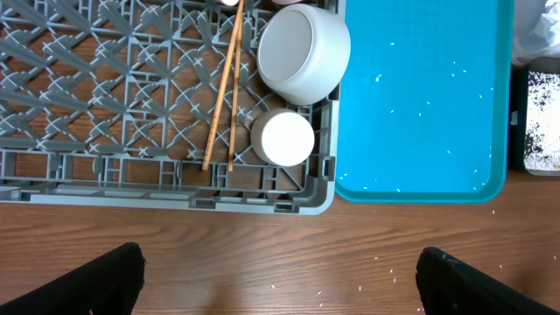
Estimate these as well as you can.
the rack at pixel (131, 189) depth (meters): 0.351
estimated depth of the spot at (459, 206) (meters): 0.473
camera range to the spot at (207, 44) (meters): 0.391
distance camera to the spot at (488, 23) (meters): 0.467
